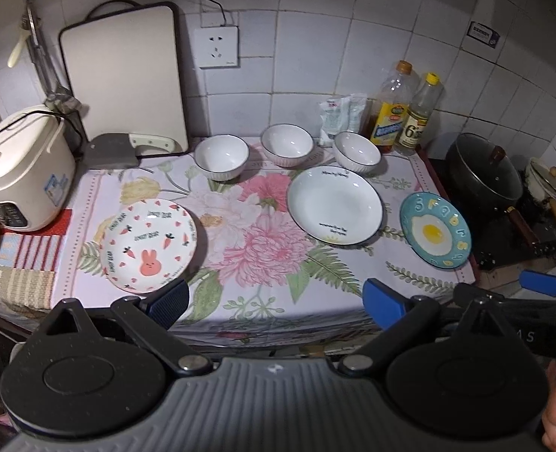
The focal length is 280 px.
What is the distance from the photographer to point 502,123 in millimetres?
678

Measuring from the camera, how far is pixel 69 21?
332 mm

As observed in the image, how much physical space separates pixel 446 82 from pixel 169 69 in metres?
0.68

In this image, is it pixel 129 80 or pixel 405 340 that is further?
pixel 129 80

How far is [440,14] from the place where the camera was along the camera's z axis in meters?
0.41

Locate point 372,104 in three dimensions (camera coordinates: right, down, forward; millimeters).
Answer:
(243, -305, 638)

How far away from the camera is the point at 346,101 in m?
0.60

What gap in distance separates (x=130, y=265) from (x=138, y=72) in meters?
0.39

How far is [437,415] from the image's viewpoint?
1.56 inches

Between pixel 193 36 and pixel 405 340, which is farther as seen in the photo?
pixel 193 36

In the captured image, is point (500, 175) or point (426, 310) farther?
point (500, 175)

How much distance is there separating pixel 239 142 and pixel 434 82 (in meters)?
0.49

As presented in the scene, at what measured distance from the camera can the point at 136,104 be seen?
51.9cm

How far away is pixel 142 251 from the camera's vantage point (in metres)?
0.50

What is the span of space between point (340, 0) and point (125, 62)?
0.45m

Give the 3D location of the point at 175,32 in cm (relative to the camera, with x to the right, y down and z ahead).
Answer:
(-19.7, -37.1, 41.9)

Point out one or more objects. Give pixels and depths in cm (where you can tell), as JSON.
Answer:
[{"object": "rabbit plate", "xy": [148, 245], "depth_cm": 50.5}, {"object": "rice cooker", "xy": [22, 167]}, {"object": "white plate", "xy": [334, 205], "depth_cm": 59.2}]

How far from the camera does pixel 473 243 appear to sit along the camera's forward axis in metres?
0.64
